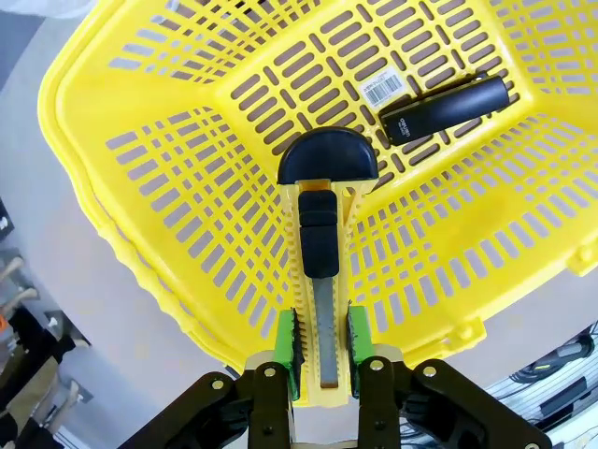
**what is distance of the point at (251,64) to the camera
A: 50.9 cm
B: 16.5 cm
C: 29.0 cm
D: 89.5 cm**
C

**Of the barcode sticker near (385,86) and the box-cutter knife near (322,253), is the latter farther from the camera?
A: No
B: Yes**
A

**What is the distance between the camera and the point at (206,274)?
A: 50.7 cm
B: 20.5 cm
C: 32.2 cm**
B

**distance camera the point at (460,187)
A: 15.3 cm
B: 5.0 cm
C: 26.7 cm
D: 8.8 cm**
C

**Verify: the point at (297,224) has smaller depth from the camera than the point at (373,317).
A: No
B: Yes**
B

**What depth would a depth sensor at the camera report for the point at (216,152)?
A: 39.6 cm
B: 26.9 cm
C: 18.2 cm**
B

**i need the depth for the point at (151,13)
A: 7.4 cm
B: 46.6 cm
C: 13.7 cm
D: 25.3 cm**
C

